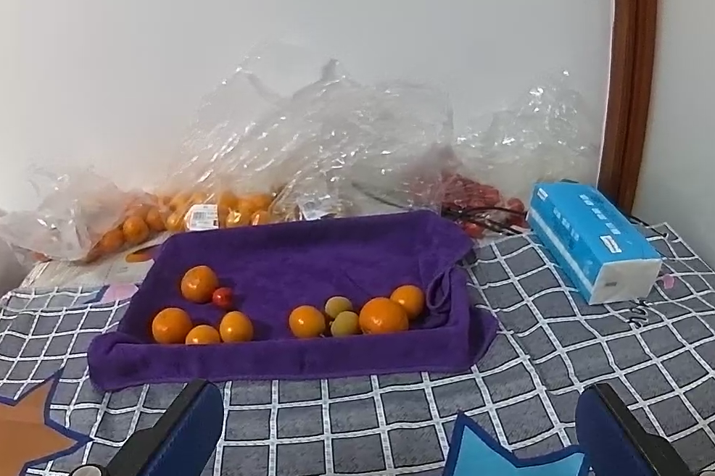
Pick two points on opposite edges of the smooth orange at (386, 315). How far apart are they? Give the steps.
Physical size ≈ 4.0 cm
Edges: (360, 315), (407, 315)
Apparent size = 407 - 360 = 47 px
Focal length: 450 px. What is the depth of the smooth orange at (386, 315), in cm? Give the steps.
Distance from the camera = focal length · physical size / apparent size = 450 · 4.0 / 47 = 38.3 cm
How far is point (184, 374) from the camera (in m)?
0.353
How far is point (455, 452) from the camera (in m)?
0.302
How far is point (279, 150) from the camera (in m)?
0.570
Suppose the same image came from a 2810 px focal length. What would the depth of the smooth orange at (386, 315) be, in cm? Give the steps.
Distance from the camera = focal length · physical size / apparent size = 2810 · 4.0 / 47 = 239.1 cm
